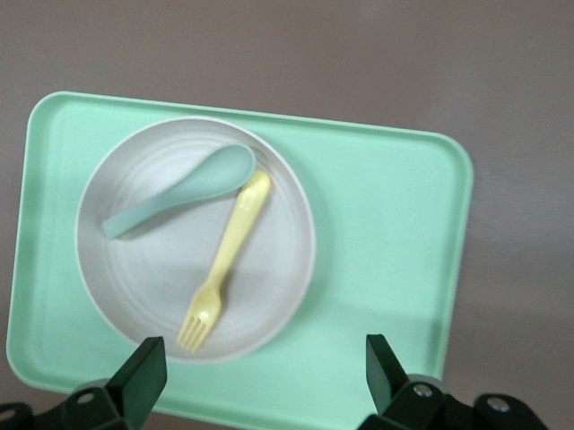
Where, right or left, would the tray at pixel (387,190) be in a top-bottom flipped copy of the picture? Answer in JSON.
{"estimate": "right"}
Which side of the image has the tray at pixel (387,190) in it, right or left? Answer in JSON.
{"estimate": "right"}
